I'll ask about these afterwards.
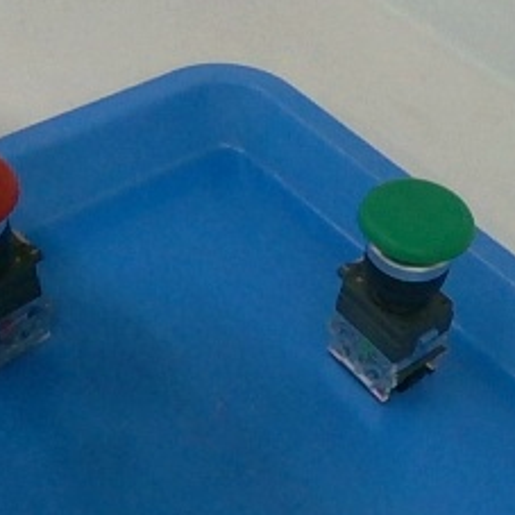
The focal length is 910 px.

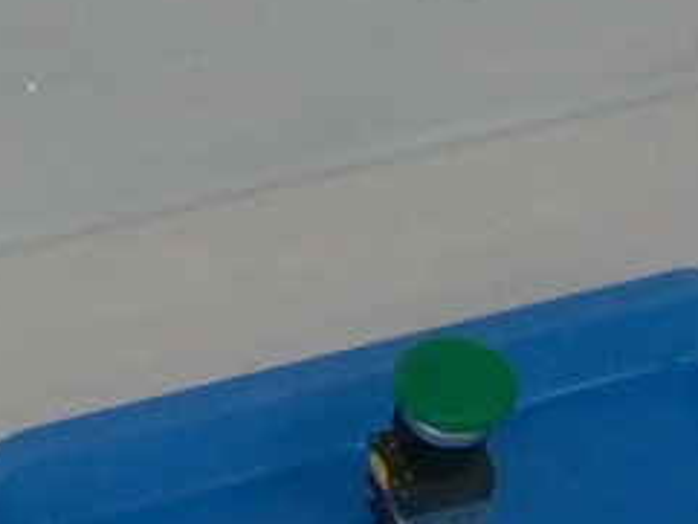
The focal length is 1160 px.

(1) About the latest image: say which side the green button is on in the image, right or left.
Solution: right
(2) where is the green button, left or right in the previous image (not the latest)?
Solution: right
